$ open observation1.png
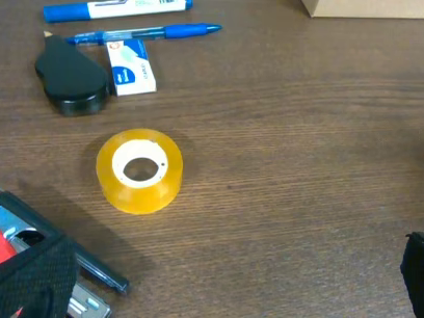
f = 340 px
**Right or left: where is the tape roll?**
left

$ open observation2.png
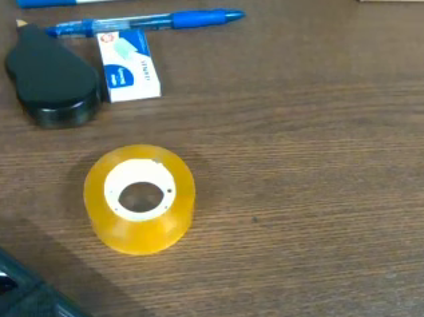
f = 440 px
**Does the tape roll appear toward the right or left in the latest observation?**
left

